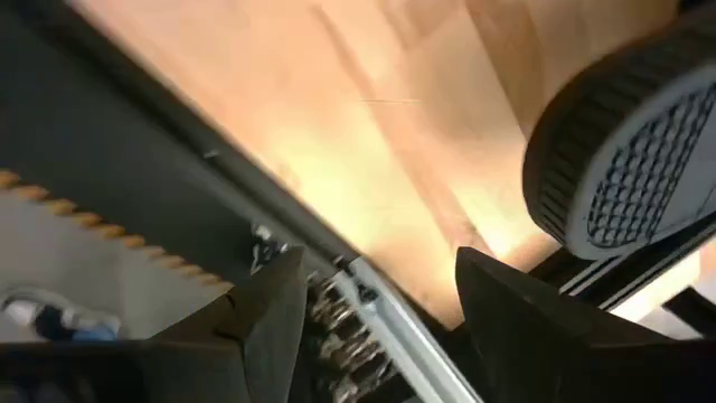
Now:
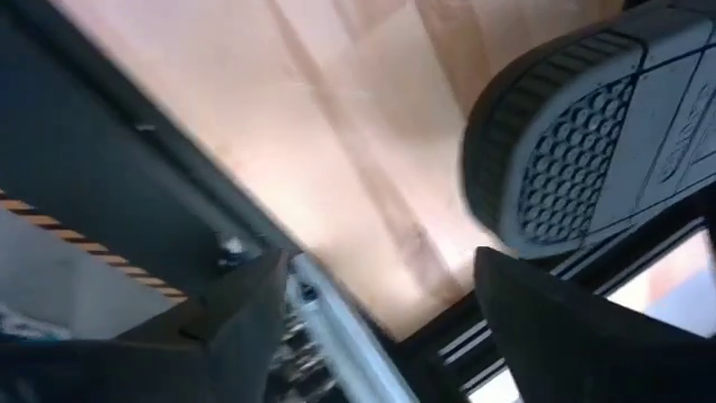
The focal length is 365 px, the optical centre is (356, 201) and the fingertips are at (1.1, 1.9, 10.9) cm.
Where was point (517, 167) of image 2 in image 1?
[590, 182]
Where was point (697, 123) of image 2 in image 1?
out of view
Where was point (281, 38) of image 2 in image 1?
[334, 52]
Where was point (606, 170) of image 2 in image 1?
[680, 175]
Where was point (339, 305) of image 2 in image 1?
[396, 305]
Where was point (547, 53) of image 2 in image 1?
[625, 63]
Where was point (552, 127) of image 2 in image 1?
[629, 141]
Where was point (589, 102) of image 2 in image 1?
[668, 114]
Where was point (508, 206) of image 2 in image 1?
[578, 217]
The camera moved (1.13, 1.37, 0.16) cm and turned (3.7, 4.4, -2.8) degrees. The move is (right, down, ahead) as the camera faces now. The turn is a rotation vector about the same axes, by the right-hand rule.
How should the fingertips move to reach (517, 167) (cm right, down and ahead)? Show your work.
Match in image 1: (590, 182)
Lens distortion: small
Without the rotation = (590, 182) rotated by (-3.7, -4.4, 2.8) degrees = (552, 216)
Disparity in y = 216 - 167 = 49 px
Pixels from centre = 216 - 201 = 15 px
Depth = (focal length · move down - pixels from centre · move ahead) / disparity = (365 · 1.37 - 15 · 0.16) / 49 = (500.05 - 2.4) / 49 = 497.65 / 49 = 10.2 cm
Right of the camera = (x - centre x) · depth / focal length = (517 - 356) · 10.2 / 365 = 4.5 cm
Down from the camera = (y - centre y) · depth / focal length = (167 - 201) · 10.2 / 365 = -1.0 cm
Offset = (right, down, depth) - fingertips = (4.5, -1.0, 10.2) - (1.1, 1.9, 10.9) = (3.4, -2.9, -0.7) cm
Would closing now pinch that exact spot? no
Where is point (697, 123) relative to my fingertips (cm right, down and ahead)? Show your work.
Match in image 1: out of view, so can't triangulate
Depth ≈ 12.4 cm
Right of the camera = (x - centre x) · depth / focal length = (697 - 356) · 12.4 / 365 = 11.6 cm
Down from the camera = (y - centre y) · depth / focal length = (123 - 201) · 12.4 / 365 = -2.6 cm
Offset = (right, down, depth) - fingertips = (11.6, -2.6, 12.4) - (1.1, 1.9, 10.9) = (10.5, -4.5, 1.5) cm
Would closing now pinch that exact spot? no
